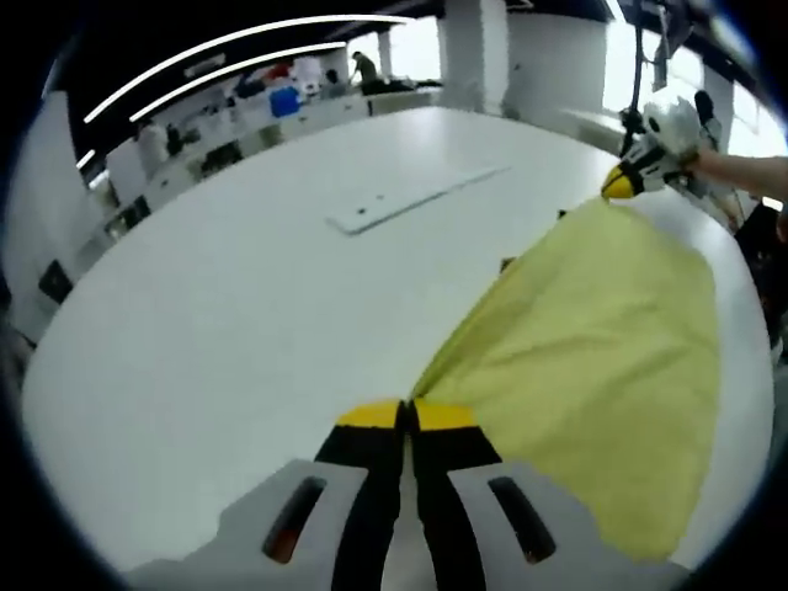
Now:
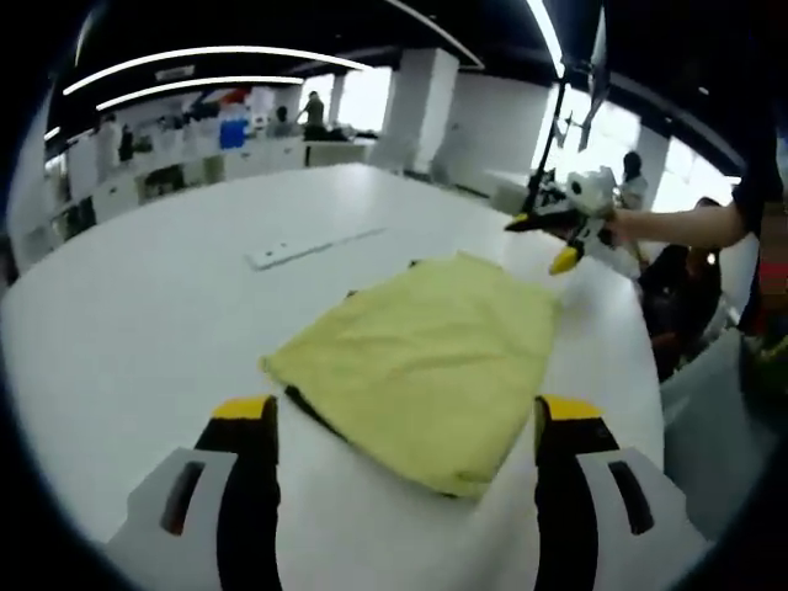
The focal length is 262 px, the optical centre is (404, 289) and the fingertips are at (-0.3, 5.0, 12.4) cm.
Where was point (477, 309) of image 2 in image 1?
[645, 281]
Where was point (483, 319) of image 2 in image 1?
[655, 295]
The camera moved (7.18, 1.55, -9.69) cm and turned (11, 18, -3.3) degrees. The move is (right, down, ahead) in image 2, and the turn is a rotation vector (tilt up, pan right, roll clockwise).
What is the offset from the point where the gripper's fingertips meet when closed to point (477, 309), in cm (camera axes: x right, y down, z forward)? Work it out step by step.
Match in image 1: (645, 281)
Lens distortion: too large to triangulate
Depth ~ 31.9 cm
Right of the camera ~ 9.1 cm
Down from the camera ~ 2.5 cm
From the fingertips = (right, down, depth) - fingertips = (9.1, 2.5, 31.9) - (-0.3, 5.0, 12.4) = (9.4, -2.5, 19.5) cm
If I closed now, would that point be between the fingertips? no
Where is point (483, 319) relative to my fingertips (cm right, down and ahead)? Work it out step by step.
Match in image 1: (655, 295)
Lens distortion: too large to triangulate
Depth ~ 30.6 cm
Right of the camera ~ 9.6 cm
Down from the camera ~ 3.6 cm
From the fingertips = (right, down, depth) - fingertips = (9.6, 3.6, 30.6) - (-0.3, 5.0, 12.4) = (9.9, -1.4, 18.2) cm
If I closed now, would that point be between the fingertips? no
